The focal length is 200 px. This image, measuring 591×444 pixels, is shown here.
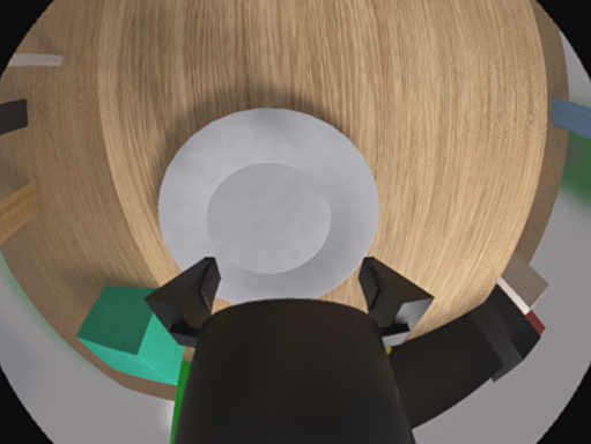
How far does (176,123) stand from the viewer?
0.152 metres

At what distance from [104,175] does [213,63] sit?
1.002 meters

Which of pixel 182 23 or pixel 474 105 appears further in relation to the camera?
pixel 474 105

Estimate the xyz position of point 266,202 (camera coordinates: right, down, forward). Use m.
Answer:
(-0.028, -0.019, 0.198)

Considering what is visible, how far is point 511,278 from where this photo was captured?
87.1cm

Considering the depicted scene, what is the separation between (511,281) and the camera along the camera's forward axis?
846 millimetres

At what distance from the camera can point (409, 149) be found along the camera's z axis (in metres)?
0.191

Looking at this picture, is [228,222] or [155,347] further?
[155,347]

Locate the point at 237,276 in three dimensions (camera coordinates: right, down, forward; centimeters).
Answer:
(-7.0, 6.6, 23.3)

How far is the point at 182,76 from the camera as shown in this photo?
0.131 metres

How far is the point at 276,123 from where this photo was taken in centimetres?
15.2

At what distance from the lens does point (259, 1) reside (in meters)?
0.104

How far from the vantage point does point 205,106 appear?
150 mm

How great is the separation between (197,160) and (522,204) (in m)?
0.642

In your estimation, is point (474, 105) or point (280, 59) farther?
point (474, 105)

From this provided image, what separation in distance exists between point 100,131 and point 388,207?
1134 millimetres

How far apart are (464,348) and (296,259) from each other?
2.339ft
